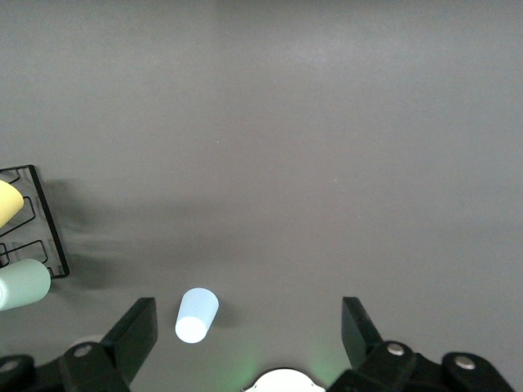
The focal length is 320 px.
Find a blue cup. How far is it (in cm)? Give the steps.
Position in the image: (197, 315)
Edges: (184, 342), (206, 289)
Size in pixels = √((206 − 184)² + (342 − 289)²) = 57 px
Real size ≈ 10.6 cm
Depth = focal length × real size ÷ size in pixels = 320 × 10.6 ÷ 57 = 59.5 cm
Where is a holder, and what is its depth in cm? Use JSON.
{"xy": [41, 221], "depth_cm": 60.1}
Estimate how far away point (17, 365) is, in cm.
9.7
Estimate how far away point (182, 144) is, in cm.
55.9
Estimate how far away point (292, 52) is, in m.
0.516
